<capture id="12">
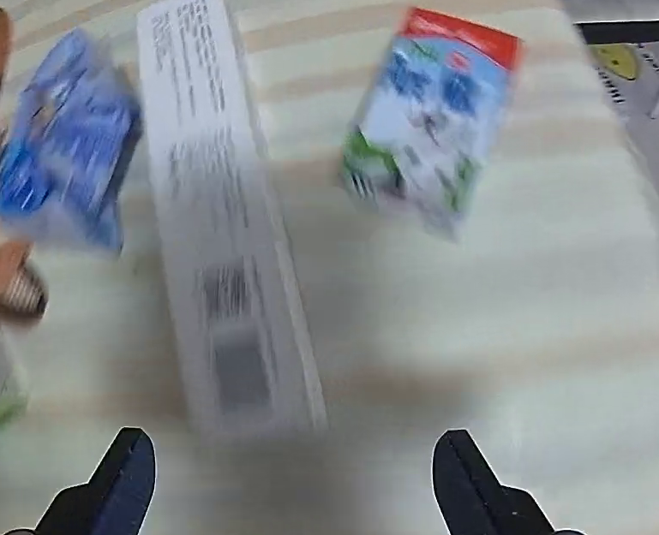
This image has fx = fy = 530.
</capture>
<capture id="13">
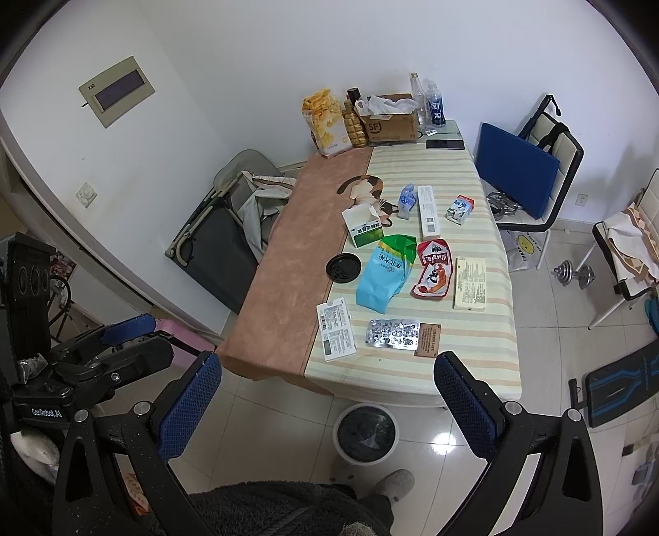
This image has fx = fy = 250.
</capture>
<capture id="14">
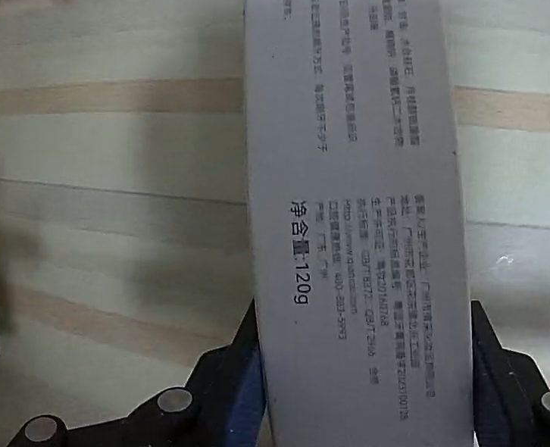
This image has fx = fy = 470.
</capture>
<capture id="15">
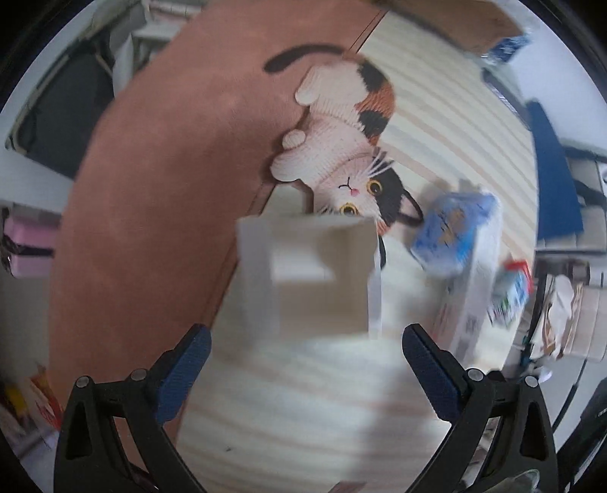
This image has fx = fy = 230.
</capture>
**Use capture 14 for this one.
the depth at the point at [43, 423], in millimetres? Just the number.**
74

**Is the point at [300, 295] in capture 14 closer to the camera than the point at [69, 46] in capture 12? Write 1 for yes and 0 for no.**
1

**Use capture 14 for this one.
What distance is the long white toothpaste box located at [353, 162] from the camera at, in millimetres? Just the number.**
91

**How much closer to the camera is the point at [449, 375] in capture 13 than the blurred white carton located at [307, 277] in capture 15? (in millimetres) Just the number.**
134

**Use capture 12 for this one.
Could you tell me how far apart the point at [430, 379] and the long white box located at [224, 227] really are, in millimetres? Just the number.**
103

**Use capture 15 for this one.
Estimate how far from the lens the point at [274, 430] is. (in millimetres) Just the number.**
218

